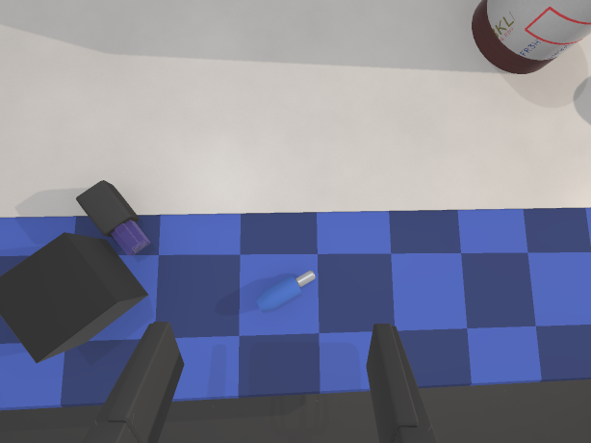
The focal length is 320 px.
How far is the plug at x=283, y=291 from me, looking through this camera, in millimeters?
169 mm
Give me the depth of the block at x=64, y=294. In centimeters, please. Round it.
13 cm
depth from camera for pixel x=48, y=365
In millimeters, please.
163 mm
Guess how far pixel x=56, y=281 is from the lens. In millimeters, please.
134 mm
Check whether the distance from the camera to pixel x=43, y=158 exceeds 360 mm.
no
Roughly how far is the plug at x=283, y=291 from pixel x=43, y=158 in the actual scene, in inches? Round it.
6 in
